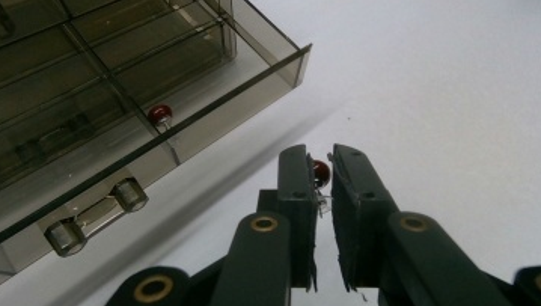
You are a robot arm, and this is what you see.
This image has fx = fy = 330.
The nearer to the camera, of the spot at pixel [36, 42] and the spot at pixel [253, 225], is the spot at pixel [253, 225].
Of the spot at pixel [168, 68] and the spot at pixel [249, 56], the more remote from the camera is the spot at pixel [249, 56].
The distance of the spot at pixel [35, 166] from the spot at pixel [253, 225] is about 16.0 centimeters.
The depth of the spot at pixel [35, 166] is 17.7 centimeters.
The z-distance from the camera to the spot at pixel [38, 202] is 17.3 centimeters.
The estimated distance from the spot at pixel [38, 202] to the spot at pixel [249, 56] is 15.3 centimeters.
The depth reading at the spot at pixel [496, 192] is 19.2 centimeters.
